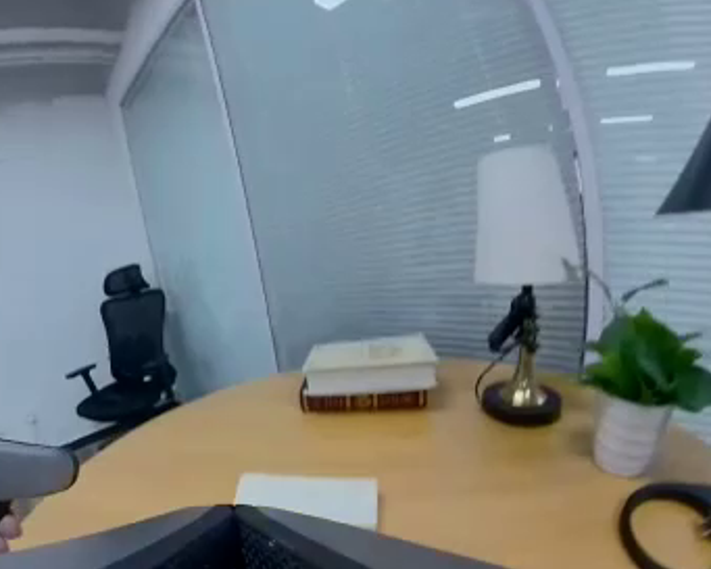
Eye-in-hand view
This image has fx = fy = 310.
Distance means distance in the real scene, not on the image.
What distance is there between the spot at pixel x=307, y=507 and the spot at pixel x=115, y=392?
1.8 metres
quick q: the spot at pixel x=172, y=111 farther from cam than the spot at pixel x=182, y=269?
no
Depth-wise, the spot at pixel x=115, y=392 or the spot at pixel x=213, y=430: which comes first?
the spot at pixel x=213, y=430
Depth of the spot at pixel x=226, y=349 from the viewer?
1.6 metres
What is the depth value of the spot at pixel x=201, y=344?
1.7 metres
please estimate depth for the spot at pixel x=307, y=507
0.3 metres
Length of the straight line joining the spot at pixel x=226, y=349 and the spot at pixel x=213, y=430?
1.2 metres
